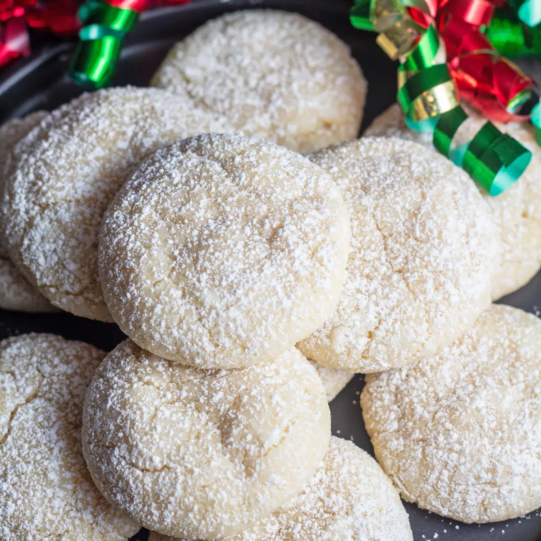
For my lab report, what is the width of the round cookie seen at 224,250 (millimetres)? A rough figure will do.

59

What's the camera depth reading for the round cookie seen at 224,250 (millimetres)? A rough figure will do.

196

